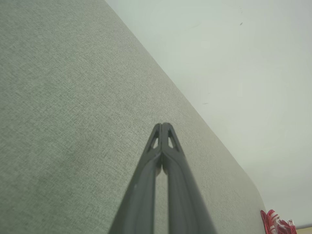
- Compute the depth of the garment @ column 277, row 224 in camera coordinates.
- ~43.1 cm
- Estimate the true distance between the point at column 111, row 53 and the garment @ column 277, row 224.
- ~64.1 cm
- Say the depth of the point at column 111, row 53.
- ~29.5 cm
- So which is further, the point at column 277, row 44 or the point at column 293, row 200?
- The point at column 293, row 200
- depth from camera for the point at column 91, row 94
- ~20.7 cm
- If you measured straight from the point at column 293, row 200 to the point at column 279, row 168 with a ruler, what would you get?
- ~31.5 cm
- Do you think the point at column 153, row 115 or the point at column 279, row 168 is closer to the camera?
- The point at column 153, row 115
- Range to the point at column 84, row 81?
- ~20.9 cm
